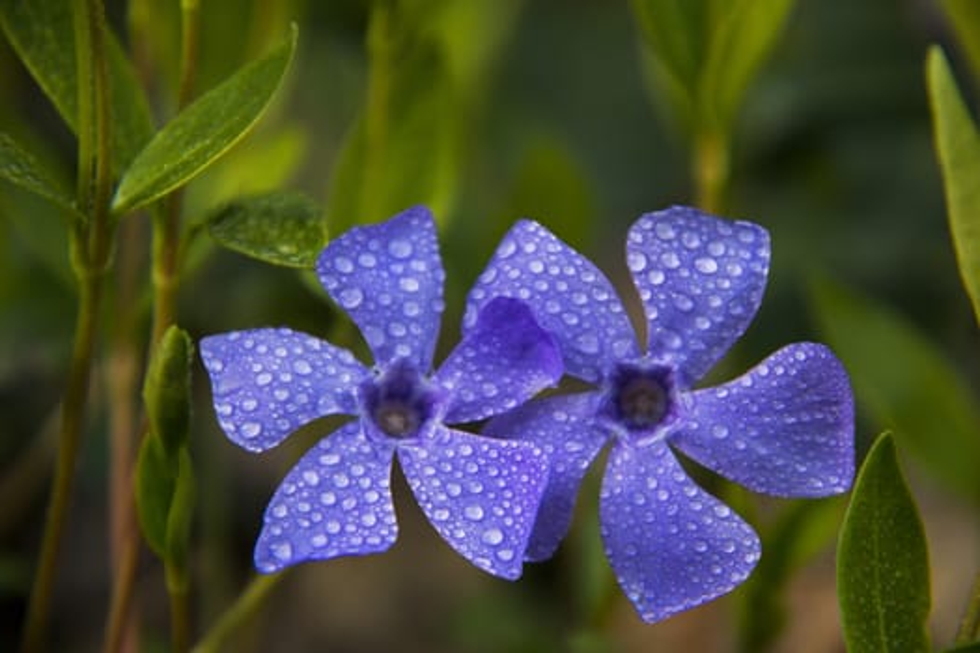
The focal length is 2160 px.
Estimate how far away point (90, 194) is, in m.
0.17
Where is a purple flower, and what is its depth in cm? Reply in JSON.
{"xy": [667, 405], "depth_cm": 16.5}
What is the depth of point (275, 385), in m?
0.16
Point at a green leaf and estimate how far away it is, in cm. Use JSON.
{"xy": [204, 131], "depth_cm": 16.5}
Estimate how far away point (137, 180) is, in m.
0.17
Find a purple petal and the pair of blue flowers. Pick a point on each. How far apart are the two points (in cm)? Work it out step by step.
Purple petal: pixel (777, 426), depth ≈ 16.0 cm
Pair of blue flowers: pixel (549, 431), depth ≈ 16.1 cm
Gap in the image plane ≈ 1.7 cm
Depth gap = 16.1 − 16.0 = 0.1 cm
Total distance = √(gap in the image plane² + depth gap²) = √(1.7² + 0.1²) = 1.7 cm
